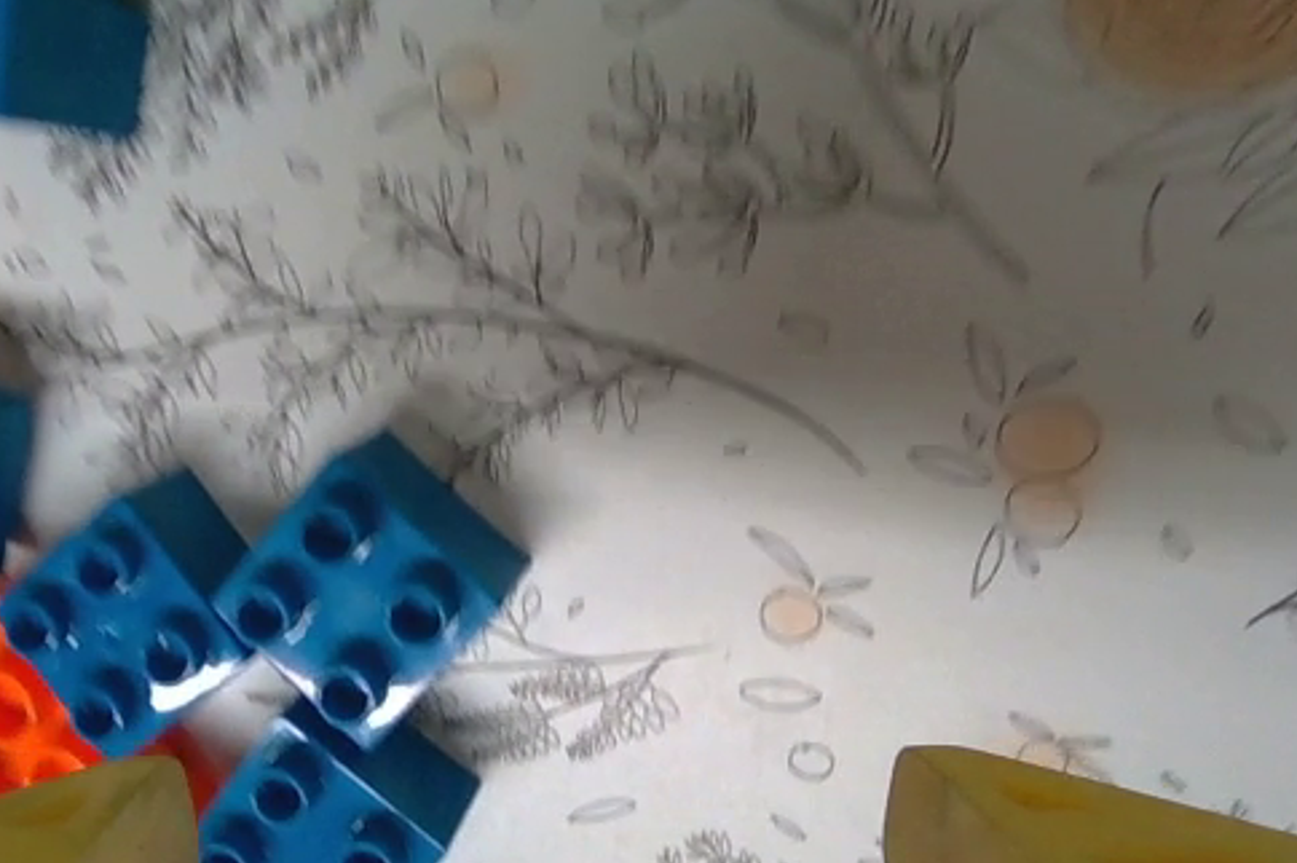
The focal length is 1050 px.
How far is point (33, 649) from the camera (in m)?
0.155
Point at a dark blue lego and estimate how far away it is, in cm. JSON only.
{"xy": [379, 574], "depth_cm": 14.3}
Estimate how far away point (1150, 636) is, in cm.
14.1
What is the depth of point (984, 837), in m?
0.075
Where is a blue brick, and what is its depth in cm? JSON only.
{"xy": [320, 832], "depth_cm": 15.2}
